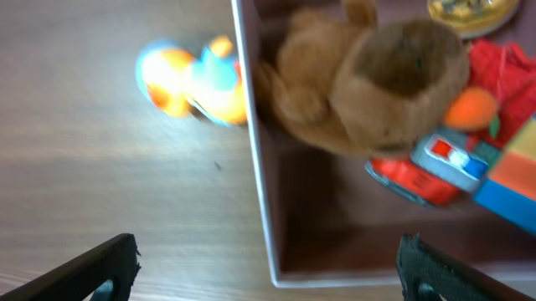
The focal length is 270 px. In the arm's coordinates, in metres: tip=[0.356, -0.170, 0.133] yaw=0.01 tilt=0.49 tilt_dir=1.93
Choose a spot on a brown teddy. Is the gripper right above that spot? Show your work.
Brown teddy: at (360, 84)
Spot straight below the gripper: (297, 190)
Offset right in the image ≈ 0.038 m
Offset up in the image ≈ 0.067 m
Image right, in the arm's axes = (cos(yaw), sin(yaw)) = (cos(0.01), sin(0.01)) = (1.000, 0.010)
Image up, in the arm's axes = (-sin(yaw), cos(yaw)) = (-0.010, 1.000)
Move = offset right × image right + offset up × image up = 0.038 × (1.000, 0.010) + 0.067 × (-0.010, 1.000) = (0.037, 0.067) m
Goal = tip + move = (0.356, -0.170) + (0.037, 0.067) = (0.393, -0.103) m
Length of the move = √(0.037² + 0.067²) = 0.077 m
Lined up (within 0.02 m)? 0.077 ≥ 0.02, so no
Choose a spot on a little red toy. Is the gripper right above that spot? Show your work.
Little red toy: at (415, 174)
Spot straight below the gripper: (297, 190)
Offset right in the image ≈ 0.078 m
Offset up in the image ≈ 0.020 m
Image right, in the arm's axes = (cos(yaw), sin(yaw)) = (cos(0.01), sin(0.01)) = (1.000, 0.010)
Image up, in the arm's axes = (-sin(yaw), cos(yaw)) = (-0.010, 1.000)
Move = offset right × image right + offset up × image up = 0.078 × (1.000, 0.010) + 0.020 × (-0.010, 1.000) = (0.078, 0.021) m
Goal = tip + move = (0.356, -0.170) + (0.078, 0.021) = (0.434, -0.149) m
Length of the move = √(0.078² + 0.021²) = 0.081 m
Lined up (within 0.02 m)? 0.081 ≥ 0.02, so no
